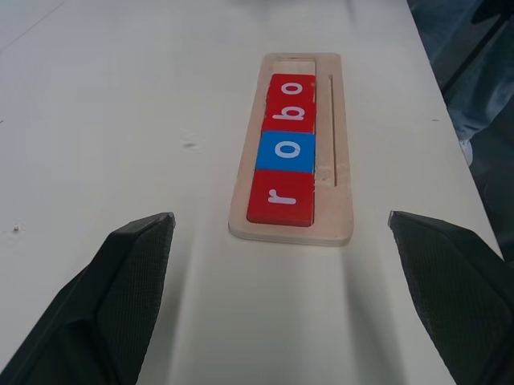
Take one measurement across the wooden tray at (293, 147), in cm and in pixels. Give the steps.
True size ≈ 6.2 cm
Opposite edges: (244, 146), (348, 150)
Size in the image = √((348 - 244)² + (150 - 146)²) = 104 px
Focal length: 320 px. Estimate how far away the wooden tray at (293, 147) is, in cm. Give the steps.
Distance from the camera = focal length · true size / size in the image = 320 · 6.2 / 104 = 19.1 cm
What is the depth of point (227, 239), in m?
0.164
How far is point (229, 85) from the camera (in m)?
0.248
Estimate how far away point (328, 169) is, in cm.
17.9
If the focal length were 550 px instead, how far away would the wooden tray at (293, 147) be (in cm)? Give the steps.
Distance from the camera = focal length · true size / size in the image = 550 · 6.2 / 104 = 32.8 cm
